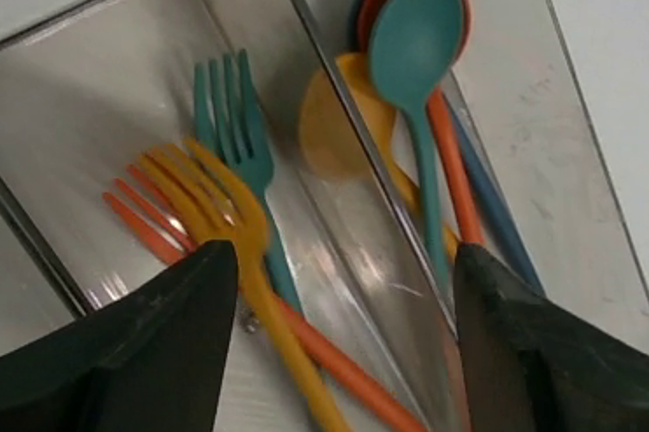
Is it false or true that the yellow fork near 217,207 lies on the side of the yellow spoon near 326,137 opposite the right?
true
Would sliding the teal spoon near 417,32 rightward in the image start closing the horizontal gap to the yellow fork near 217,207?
no
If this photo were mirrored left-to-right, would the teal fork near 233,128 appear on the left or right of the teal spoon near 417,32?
right
